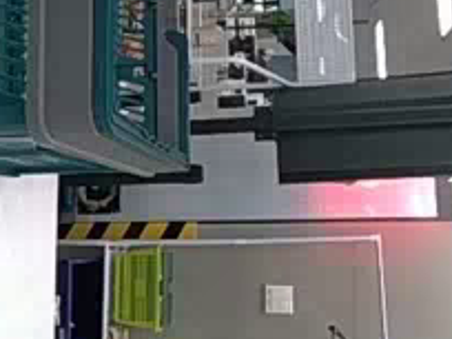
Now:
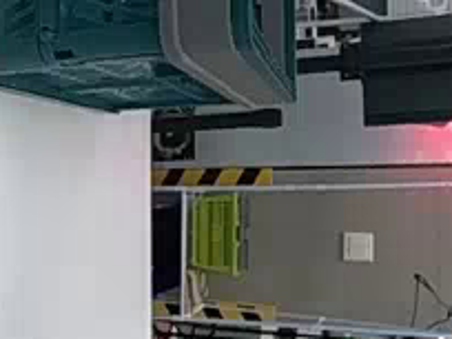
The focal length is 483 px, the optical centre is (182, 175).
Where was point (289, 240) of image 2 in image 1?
[212, 294]
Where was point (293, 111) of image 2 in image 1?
[211, 169]
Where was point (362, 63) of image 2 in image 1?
[275, 124]
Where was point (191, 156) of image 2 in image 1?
[116, 209]
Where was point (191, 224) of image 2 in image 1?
[114, 279]
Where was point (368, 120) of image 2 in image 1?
[282, 178]
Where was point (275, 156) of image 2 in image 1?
[198, 210]
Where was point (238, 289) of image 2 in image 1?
out of view
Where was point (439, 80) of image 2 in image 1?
[343, 143]
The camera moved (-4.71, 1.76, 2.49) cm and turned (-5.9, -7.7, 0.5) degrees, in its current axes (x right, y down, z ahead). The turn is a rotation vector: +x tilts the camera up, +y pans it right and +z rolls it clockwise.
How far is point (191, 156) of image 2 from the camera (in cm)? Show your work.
Same point in image 1: (116, 209)
Lens distortion: small
Without the rotation = (116, 209) rotated by (5.9, 7.7, -0.5) degrees = (182, 159)
Parallax in x = 182 − 191 = -9 px, too small to triangulate
Estimated depth ≈ 240.8 cm
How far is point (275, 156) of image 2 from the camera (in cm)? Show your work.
Same point in image 1: (198, 210)
Lens distortion: small
Without the rotation = (198, 210) rotated by (5.9, 7.7, -0.5) degrees = (264, 160)
Parallax in x = 264 − 275 = -11 px
Pixels from centre = 264 − 182 = 82 px
Depth = (focal length × move right − pixels from centre × move ahead) / parallax = (483 × (-4.71) − 82 × 2.49) / (-11) = (-2274.93 − 204.18) / (-11) = -2479.11 / (-11) = 225.4 cm
